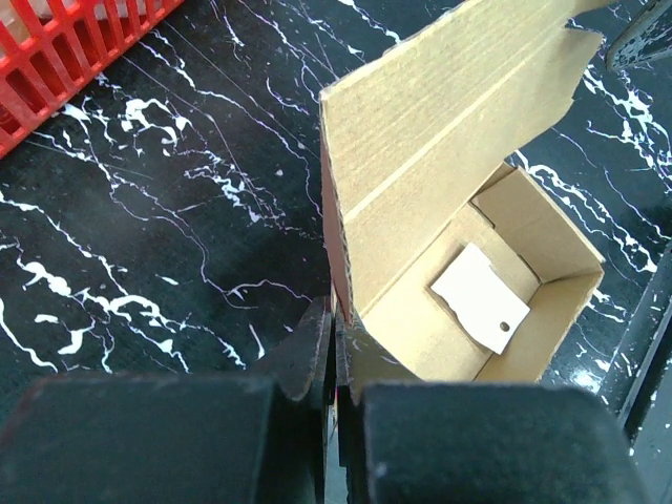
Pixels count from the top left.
**Quick one: depth of the small white tag @ (490, 312) (metres)? Number only.**
0.29

**Before I go further, how long is the small white tag @ (490, 312) (metres)? Number only.**
0.07

